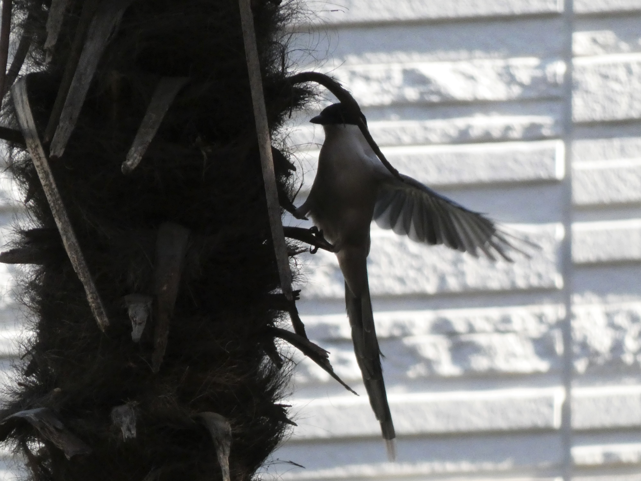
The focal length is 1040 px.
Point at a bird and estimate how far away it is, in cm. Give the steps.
Position in the image: (394, 210)
Edges: (361, 113), (394, 456)
Size in the image = sqrt((394 - 361)**2 + (456 - 113)**2) = 345 px
Actual size ~ 37.3 cm
Distance from the camera = focal length * actual size / size in the image = 1040 * 37.3 / 345 = 112.4 cm
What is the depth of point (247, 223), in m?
0.83
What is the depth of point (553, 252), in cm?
158.9
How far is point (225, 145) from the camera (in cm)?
82.0
